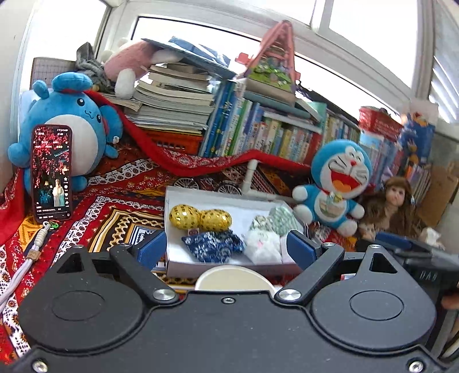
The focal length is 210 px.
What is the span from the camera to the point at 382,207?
0.528 meters

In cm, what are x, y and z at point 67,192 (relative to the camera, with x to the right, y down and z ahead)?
(-28.1, 2.1, 29.8)

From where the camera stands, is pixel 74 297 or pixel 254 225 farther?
pixel 254 225

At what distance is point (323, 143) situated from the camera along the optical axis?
0.637 m

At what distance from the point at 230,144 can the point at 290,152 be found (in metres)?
0.206

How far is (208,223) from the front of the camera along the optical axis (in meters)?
0.355

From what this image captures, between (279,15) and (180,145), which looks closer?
(180,145)

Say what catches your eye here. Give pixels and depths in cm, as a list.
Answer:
- patterned cloth [121,201]: 40.1 cm

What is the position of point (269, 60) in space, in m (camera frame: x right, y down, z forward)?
(0.132, -0.380, 0.591)

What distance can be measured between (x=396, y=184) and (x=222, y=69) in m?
0.605

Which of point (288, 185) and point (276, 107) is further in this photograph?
point (288, 185)

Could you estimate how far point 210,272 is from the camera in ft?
0.610

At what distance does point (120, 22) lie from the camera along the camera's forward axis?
21.32 inches

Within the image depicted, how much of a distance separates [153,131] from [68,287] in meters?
0.473

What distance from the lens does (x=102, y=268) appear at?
0.269ft

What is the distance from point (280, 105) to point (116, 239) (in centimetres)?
53.1

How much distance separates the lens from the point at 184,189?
1.526ft

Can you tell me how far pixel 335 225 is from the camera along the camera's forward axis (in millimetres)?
528
